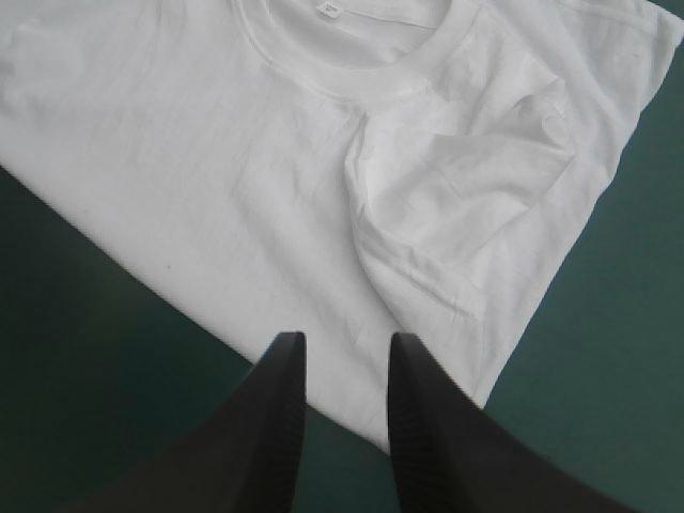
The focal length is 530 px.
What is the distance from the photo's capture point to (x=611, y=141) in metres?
0.331

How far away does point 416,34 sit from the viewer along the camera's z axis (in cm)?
36.0

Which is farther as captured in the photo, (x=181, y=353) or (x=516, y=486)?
(x=181, y=353)

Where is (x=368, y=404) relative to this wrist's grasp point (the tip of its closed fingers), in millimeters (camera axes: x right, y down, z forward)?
(15, 68, 184)

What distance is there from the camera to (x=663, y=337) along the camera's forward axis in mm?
305

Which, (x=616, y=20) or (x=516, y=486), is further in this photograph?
(x=616, y=20)

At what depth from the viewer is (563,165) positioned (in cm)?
31.1

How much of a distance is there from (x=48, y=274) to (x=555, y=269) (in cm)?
32.7

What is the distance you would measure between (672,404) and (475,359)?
111 millimetres

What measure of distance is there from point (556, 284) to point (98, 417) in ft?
0.958

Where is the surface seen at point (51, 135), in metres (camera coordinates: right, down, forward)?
(-0.206, -0.069, 0.379)

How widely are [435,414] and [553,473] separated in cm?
2.0

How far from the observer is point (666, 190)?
32.2cm

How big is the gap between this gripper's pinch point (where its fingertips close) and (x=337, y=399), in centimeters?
19.9

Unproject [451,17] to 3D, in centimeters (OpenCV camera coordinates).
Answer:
(7.4, -14.4, 35.7)

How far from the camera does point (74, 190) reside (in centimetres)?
36.8

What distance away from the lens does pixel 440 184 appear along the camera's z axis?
329 mm

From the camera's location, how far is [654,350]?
0.304 meters

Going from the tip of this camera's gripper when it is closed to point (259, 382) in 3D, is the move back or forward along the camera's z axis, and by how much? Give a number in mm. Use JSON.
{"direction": "back", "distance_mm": 28}

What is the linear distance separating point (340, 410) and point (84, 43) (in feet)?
1.044

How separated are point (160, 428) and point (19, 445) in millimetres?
93

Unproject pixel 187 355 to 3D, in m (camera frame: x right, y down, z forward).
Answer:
(-0.096, 0.078, 0.333)

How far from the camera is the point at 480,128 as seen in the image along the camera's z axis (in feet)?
1.112

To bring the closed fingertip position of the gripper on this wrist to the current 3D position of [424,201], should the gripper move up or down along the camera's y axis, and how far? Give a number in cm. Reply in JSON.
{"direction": "up", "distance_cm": 5.1}

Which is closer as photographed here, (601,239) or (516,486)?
(516,486)
